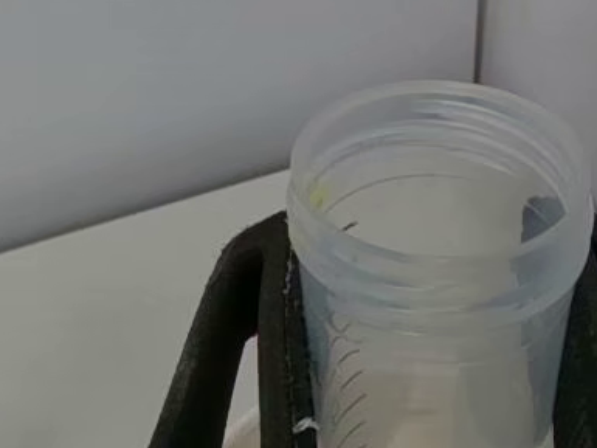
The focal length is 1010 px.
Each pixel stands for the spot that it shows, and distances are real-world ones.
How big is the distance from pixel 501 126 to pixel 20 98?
0.198 m

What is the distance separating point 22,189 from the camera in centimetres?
31.6

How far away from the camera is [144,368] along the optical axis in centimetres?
27.7

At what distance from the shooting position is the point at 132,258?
0.305m

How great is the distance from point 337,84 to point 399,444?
0.223 metres

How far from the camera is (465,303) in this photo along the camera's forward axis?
104 millimetres

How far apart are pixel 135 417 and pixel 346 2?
0.446ft

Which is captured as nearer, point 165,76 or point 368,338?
point 368,338

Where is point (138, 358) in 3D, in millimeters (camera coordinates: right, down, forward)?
(-44, 38, 280)

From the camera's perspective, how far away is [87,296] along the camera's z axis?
29.6cm

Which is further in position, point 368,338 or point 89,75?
point 89,75

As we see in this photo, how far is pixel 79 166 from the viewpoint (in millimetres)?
317

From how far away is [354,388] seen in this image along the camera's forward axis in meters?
0.113

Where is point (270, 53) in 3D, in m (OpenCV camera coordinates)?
(-0.008, -0.051, 0.309)

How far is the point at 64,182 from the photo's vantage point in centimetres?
31.9

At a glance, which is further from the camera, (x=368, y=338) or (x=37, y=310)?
(x=37, y=310)

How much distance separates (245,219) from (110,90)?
55 millimetres
